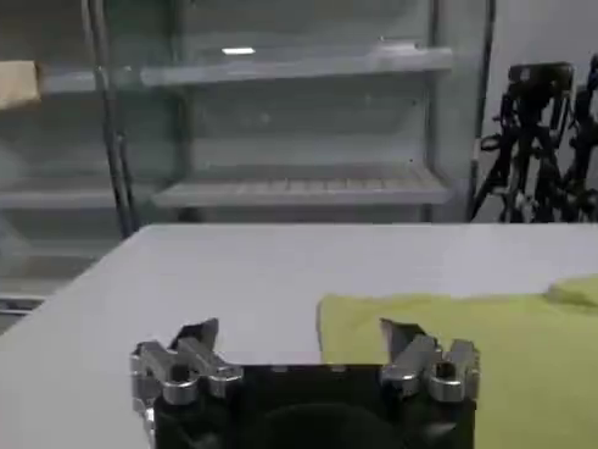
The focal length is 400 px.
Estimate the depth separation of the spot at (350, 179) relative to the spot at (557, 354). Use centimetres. Estimated 92.5 cm.
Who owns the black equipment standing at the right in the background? The photo can't tell me that.
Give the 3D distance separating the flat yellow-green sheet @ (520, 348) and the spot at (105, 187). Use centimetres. roughly 127.4 cm
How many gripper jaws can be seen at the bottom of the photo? Two.
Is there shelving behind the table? Yes, there is.
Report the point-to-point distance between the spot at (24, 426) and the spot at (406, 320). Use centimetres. Best guess: 37.1 cm.
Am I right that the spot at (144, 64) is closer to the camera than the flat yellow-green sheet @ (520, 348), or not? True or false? false
